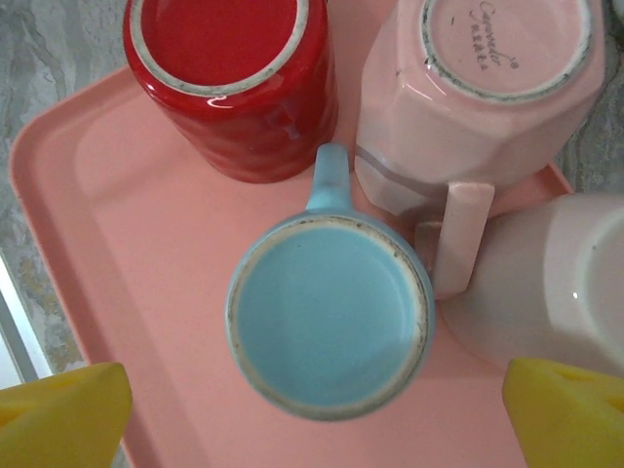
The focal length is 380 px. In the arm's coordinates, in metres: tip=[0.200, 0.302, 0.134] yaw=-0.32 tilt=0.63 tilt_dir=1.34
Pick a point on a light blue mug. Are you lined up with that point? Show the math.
Light blue mug: pixel (330, 309)
Where the gripper would land if lowered straight down: (320, 370)
Offset right in the picture ≈ 0.003 m
Offset up in the picture ≈ 0.017 m
Picture right, in the arm's axes = (cos(yaw), sin(yaw)) = (cos(-0.32), sin(-0.32)) = (0.949, -0.315)
Picture up, in the arm's axes = (-sin(yaw), cos(yaw)) = (0.315, 0.949)
Move = offset right × picture right + offset up × picture up = 0.003 × (0.949, -0.315) + 0.017 × (0.315, 0.949) = (0.008, 0.015) m
New position = tip + move = (0.200, 0.302) + (0.008, 0.015) = (0.208, 0.317) m
Distance to move = √(0.008² + 0.015²) = 0.017 m
Lined up (within 0.02 m)? 0.017 < 0.02, so yes
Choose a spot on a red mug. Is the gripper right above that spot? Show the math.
Red mug: pixel (237, 70)
Where the gripper would land if lowered straight down: (320, 370)
Offset right in the picture ≈ -0.029 m
Offset up in the picture ≈ 0.104 m
Picture right, in the arm's axes = (cos(yaw), sin(yaw)) = (cos(-0.32), sin(-0.32)) = (0.949, -0.315)
Picture up, in the arm's axes = (-sin(yaw), cos(yaw)) = (0.315, 0.949)
Move = offset right × picture right + offset up × picture up = -0.029 × (0.949, -0.315) + 0.104 × (0.315, 0.949) = (0.005, 0.108) m
New position = tip + move = (0.200, 0.302) + (0.005, 0.108) = (0.205, 0.410) m
Distance to move = √(0.005² + 0.108²) = 0.108 m
Lined up (within 0.02 m)? 0.108 ≥ 0.02, so no
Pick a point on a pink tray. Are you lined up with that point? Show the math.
Pink tray: pixel (143, 233)
Where the gripper would land if lowered straight down: (320, 370)
Offset right in the picture ≈ -0.108 m
Offset up in the picture ≈ 0.061 m
Picture right, in the arm's axes = (cos(yaw), sin(yaw)) = (cos(-0.32), sin(-0.32)) = (0.949, -0.315)
Picture up, in the arm's axes = (-sin(yaw), cos(yaw)) = (0.315, 0.949)
Move = offset right × picture right + offset up × picture up = -0.108 × (0.949, -0.315) + 0.061 × (0.315, 0.949) = (-0.083, 0.092) m
New position = tip + move = (0.200, 0.302) + (-0.083, 0.092) = (0.117, 0.394) m
Distance to move = √((-0.083)² + 0.092²) = 0.124 m
Lined up (within 0.02 m)? 0.124 ≥ 0.02, so no
